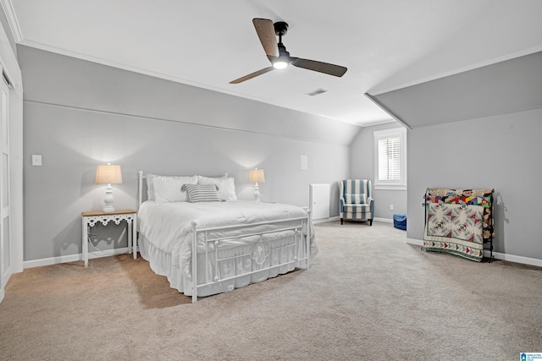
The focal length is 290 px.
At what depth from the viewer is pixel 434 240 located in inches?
173

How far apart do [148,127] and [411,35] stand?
3.65m

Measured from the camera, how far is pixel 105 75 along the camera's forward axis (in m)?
3.70

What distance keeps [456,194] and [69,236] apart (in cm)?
545

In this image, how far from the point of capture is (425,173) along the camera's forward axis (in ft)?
15.7

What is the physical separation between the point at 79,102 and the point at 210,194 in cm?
206

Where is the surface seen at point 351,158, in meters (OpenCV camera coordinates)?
(2.20, -0.60, 7.91)

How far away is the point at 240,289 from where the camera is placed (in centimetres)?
291

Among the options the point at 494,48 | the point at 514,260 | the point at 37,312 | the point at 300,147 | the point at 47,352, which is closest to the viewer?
the point at 47,352

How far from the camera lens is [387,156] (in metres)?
7.11

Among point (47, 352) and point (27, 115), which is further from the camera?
point (27, 115)

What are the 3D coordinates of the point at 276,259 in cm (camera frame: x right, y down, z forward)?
(6, 90, 329)

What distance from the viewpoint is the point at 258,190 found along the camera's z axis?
228 inches

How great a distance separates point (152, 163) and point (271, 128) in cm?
248

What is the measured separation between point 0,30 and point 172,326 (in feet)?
8.78

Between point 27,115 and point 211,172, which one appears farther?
point 211,172

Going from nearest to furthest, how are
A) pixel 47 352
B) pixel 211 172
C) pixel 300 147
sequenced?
pixel 47 352
pixel 211 172
pixel 300 147

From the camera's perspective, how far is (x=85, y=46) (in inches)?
127

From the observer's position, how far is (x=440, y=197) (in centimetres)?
448

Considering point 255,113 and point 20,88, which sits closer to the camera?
point 20,88

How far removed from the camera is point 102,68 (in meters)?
3.64

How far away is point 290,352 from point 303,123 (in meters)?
5.10

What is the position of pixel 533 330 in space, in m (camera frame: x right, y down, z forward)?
(1.92, 1.10, 2.12)
